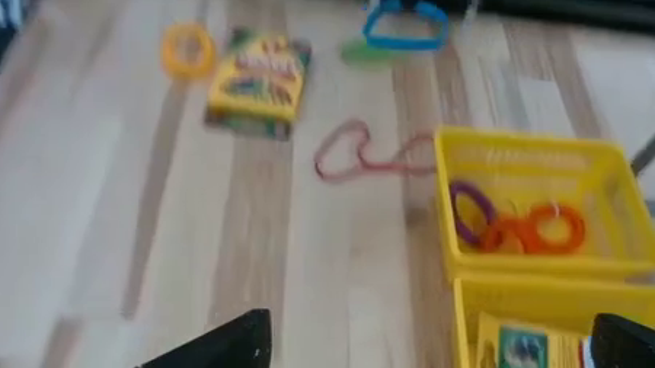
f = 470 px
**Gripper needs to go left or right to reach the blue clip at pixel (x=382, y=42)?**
Left

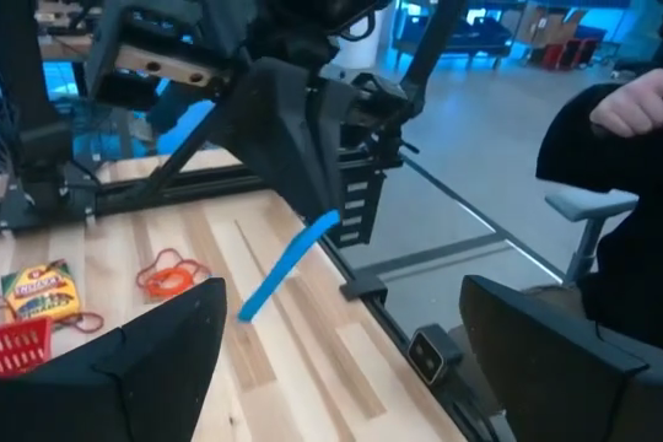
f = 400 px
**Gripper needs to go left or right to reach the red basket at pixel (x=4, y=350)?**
Left

